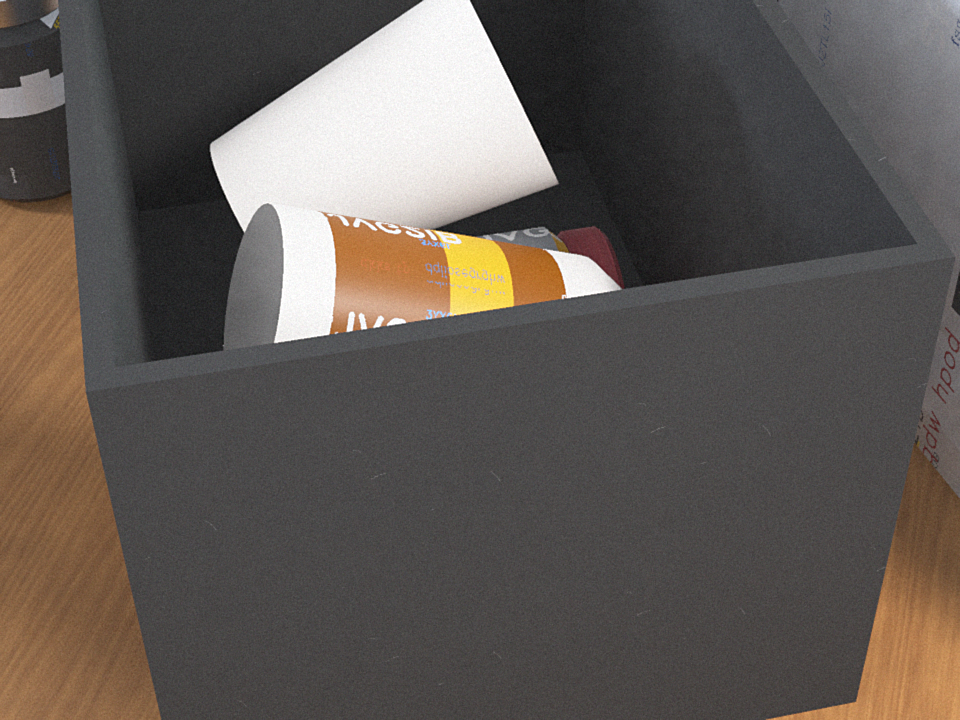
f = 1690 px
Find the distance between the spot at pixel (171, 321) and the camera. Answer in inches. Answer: 25.0
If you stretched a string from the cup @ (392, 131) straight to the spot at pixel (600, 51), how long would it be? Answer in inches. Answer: 6.6
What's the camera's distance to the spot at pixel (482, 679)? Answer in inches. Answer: 18.0
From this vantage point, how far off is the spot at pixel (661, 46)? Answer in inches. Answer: 22.7
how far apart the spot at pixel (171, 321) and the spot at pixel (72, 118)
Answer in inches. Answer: 8.0
